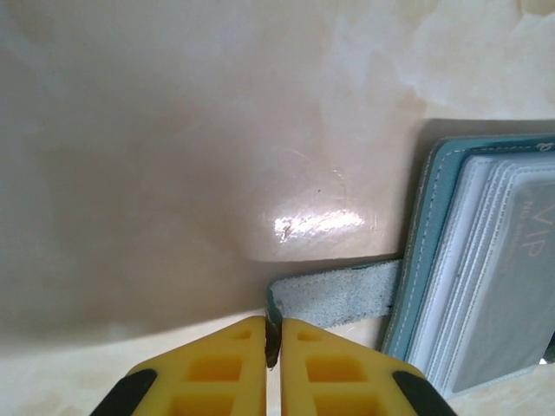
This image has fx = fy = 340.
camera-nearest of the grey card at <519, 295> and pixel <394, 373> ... Pixel <394, 373>.
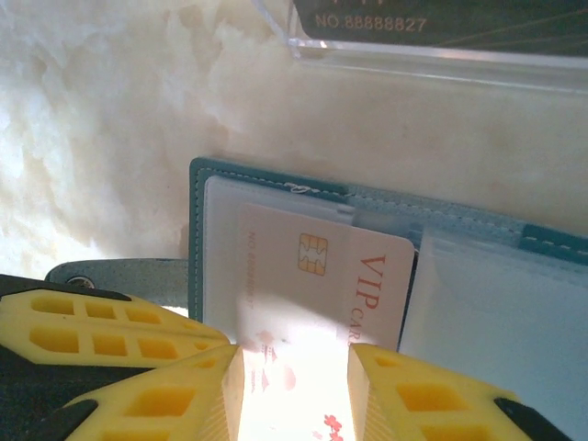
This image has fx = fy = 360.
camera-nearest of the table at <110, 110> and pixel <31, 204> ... The table at <110, 110>.
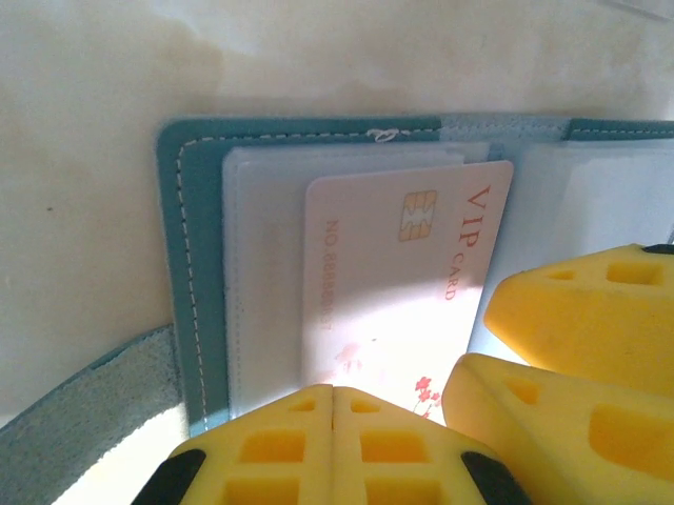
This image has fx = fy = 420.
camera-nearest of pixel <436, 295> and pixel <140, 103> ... Pixel <140, 103>.
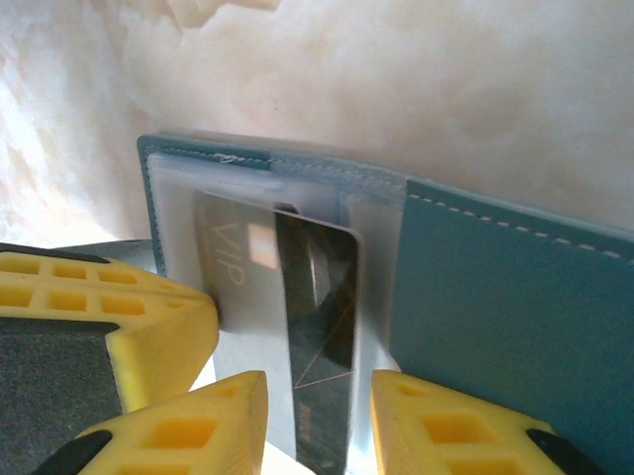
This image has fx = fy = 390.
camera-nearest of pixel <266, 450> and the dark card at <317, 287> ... The dark card at <317, 287>.
